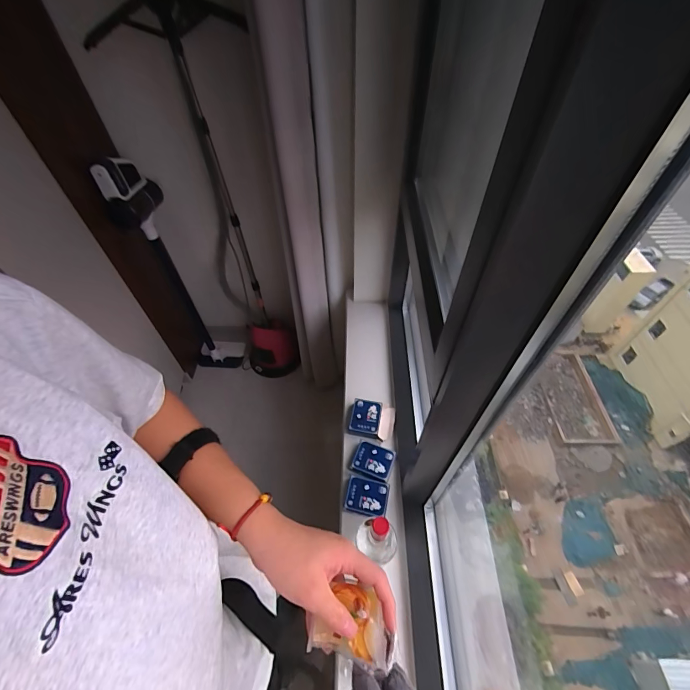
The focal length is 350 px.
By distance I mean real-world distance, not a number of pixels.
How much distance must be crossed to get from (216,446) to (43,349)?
0.200 metres

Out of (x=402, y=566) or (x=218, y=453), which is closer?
(x=218, y=453)

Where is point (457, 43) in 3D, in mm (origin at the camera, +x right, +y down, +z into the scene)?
(224, -601, 689)

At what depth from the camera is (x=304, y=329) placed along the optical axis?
1.663 metres

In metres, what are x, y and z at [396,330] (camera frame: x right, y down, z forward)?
(0.193, -0.056, 1.303)

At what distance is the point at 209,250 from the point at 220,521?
132.2 centimetres

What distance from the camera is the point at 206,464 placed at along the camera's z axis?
14.52 inches

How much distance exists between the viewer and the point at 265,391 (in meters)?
1.800

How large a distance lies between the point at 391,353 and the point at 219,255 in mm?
821

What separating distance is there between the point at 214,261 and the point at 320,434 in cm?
95.6

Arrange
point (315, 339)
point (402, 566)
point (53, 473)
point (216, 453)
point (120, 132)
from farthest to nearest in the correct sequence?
point (315, 339) > point (120, 132) > point (402, 566) > point (216, 453) > point (53, 473)

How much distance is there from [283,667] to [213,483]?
1122 mm

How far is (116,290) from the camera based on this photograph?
1217 mm

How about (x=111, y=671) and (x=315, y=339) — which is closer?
(x=111, y=671)

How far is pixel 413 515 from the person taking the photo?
2.841ft

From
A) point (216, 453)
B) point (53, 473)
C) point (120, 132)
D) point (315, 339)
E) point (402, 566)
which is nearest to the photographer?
point (53, 473)

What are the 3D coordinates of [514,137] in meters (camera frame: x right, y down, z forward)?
(0.133, -0.162, 0.270)

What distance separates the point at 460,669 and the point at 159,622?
0.729m

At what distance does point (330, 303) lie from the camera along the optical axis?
4.996 ft

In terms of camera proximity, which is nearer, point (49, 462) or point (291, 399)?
point (49, 462)

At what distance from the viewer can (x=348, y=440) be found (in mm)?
995

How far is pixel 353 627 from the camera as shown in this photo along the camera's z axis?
0.325m

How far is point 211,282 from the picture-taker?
1.589m
